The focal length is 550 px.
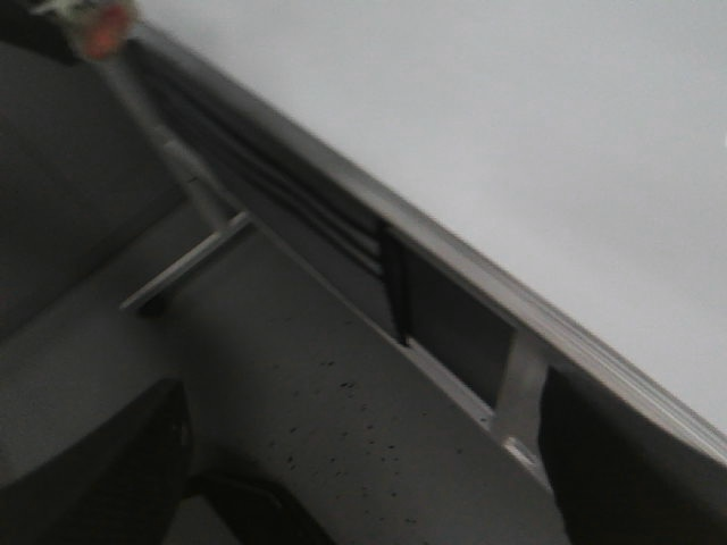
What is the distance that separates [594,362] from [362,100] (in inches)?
7.89

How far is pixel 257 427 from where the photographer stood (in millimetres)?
1128

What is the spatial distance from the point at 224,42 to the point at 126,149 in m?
0.81

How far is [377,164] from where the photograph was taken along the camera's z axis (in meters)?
0.35

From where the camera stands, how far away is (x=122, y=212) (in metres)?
1.24

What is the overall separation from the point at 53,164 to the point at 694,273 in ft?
3.61

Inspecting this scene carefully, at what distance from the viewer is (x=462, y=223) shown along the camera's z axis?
0.32 metres

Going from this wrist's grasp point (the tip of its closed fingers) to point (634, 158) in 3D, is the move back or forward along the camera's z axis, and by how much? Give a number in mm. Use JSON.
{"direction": "forward", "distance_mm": 133}

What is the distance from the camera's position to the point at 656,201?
249 mm

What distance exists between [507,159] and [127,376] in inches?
45.18

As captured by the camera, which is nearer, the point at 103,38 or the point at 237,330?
the point at 103,38

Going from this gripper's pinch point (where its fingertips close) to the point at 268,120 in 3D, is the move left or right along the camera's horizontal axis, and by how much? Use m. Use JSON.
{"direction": "left", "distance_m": 0.072}

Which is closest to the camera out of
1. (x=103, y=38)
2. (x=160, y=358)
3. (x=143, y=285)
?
(x=103, y=38)

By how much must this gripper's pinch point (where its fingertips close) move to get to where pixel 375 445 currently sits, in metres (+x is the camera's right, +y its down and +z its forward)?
(0.013, 0.324, 0.955)

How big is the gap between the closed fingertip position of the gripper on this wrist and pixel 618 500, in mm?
49

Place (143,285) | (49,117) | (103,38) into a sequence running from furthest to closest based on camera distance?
1. (143,285)
2. (49,117)
3. (103,38)

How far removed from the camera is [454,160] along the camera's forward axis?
1.025 feet

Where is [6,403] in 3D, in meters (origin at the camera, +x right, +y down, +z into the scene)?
(-0.790, 0.312, 1.224)

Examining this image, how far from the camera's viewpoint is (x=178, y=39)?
0.45 metres

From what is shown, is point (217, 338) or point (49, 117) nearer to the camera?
point (49, 117)

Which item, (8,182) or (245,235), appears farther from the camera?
(245,235)

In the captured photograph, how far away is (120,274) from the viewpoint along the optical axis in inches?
53.20

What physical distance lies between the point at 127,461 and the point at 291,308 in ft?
3.84

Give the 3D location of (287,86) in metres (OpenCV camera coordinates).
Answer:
(-0.055, -0.119, 0.383)

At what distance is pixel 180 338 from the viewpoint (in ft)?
4.11

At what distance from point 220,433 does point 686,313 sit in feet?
3.41

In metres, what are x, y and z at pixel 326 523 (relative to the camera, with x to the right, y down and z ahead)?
(-0.075, 0.476, 1.012)
